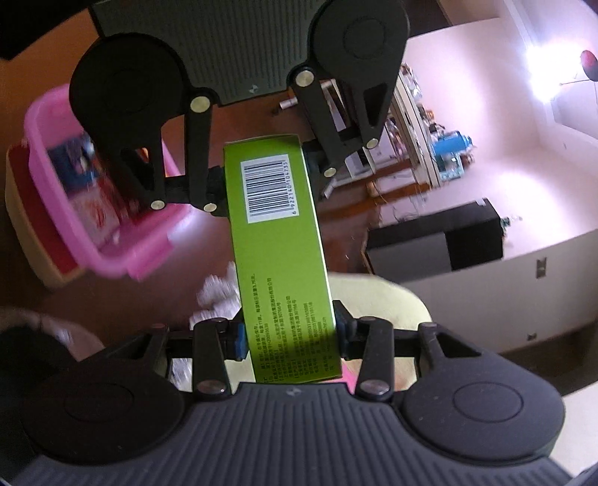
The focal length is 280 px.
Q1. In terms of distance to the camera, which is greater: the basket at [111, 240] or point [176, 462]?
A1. The basket at [111, 240].

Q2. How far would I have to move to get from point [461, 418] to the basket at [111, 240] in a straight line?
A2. 41.8 centimetres.

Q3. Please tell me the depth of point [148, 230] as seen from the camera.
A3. 33.2 centimetres.

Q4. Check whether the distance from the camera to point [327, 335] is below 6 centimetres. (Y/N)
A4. N.

